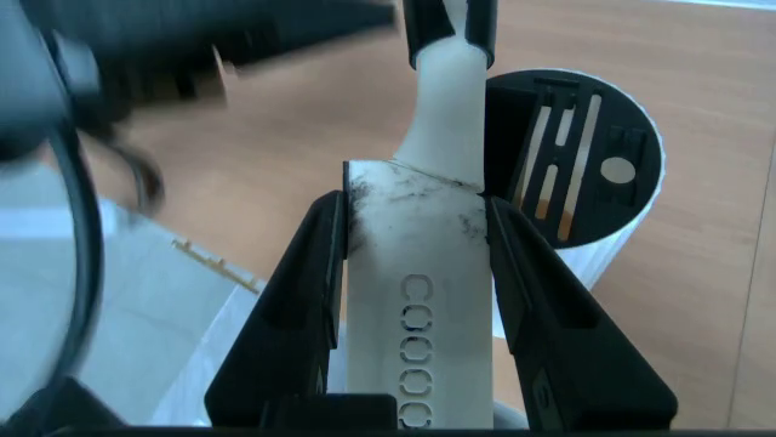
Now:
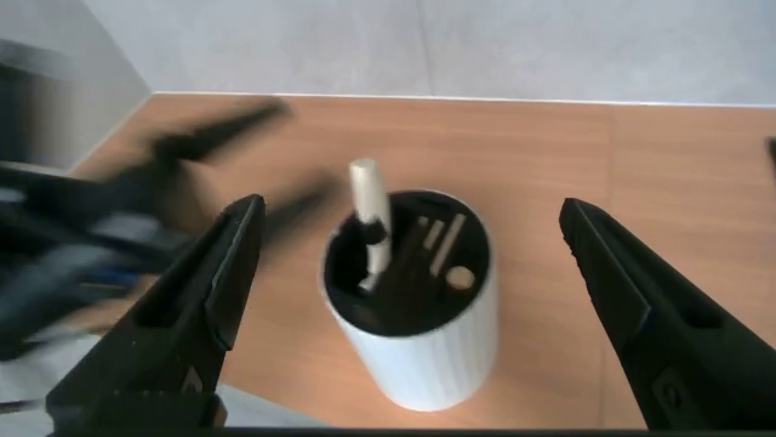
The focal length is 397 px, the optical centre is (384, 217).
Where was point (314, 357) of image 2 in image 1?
hidden
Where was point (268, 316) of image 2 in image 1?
hidden
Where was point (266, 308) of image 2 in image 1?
hidden
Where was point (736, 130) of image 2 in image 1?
out of view
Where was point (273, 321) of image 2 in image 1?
hidden
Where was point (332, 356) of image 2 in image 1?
hidden
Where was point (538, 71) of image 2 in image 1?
out of view
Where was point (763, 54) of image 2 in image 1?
out of view
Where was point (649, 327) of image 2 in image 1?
on the gripper
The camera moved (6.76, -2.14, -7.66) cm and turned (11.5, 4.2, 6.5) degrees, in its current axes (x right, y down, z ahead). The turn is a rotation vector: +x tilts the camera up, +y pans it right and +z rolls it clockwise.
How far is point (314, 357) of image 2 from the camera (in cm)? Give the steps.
In image 1: hidden, so can't triangulate
Depth by eye ≈ 51.0 cm
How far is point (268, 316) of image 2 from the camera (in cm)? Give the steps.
In image 1: hidden, so can't triangulate
Depth by eye ≈ 56.8 cm
